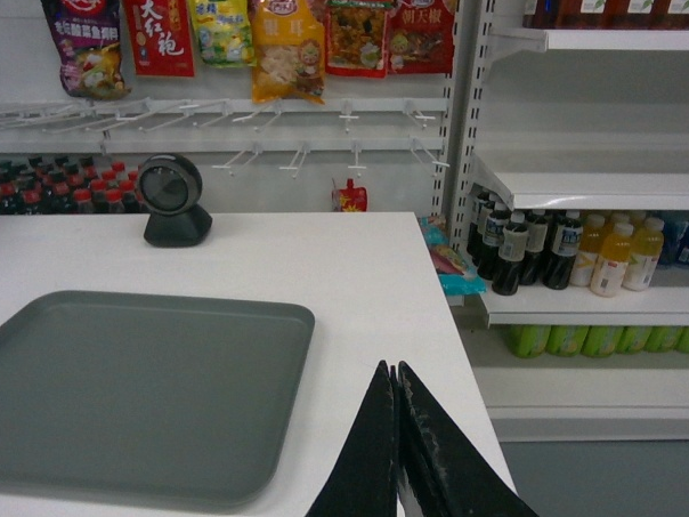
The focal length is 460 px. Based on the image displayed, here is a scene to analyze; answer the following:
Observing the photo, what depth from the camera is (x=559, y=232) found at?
1075 millimetres

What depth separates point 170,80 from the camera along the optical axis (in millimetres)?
1107

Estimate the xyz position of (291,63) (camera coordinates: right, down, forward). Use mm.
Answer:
(-121, -445, 1050)

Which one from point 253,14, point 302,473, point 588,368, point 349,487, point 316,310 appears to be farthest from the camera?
point 588,368

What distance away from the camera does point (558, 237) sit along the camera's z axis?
1081 mm

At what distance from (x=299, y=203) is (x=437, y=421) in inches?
47.75

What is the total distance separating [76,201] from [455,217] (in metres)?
0.939

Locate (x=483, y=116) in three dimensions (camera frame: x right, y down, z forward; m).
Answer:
(0.353, -0.361, 1.168)

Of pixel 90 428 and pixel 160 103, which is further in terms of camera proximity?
pixel 160 103

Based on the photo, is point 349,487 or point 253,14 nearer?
point 349,487

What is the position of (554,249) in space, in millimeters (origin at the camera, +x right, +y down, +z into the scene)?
(508, -22, 1097)

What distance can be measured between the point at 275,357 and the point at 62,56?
0.989m

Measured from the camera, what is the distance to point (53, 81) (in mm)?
1103

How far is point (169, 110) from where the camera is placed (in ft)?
3.699

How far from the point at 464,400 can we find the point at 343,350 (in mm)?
133

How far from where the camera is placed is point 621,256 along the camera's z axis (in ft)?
3.452

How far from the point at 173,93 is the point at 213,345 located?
0.851m

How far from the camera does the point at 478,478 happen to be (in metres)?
0.067

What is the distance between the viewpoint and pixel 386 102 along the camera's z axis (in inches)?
44.78

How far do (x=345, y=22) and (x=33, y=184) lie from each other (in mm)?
804

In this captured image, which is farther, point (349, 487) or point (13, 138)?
point (13, 138)

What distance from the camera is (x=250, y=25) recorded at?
3.364 feet

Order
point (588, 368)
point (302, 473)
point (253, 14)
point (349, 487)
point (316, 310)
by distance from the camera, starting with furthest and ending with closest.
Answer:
point (588, 368), point (253, 14), point (316, 310), point (302, 473), point (349, 487)
